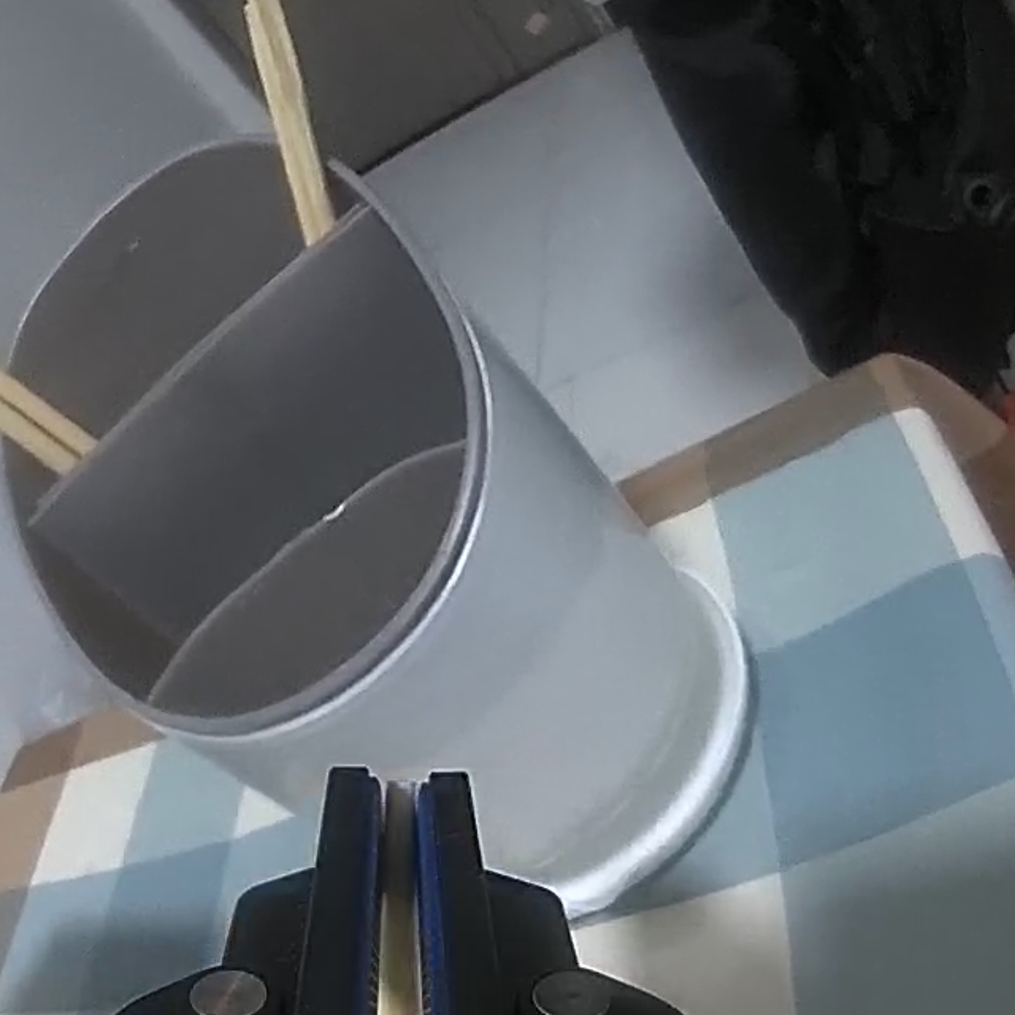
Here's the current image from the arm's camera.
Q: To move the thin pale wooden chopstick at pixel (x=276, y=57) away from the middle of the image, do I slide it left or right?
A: Left
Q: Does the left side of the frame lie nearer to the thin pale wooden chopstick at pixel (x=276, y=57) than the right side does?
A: Yes
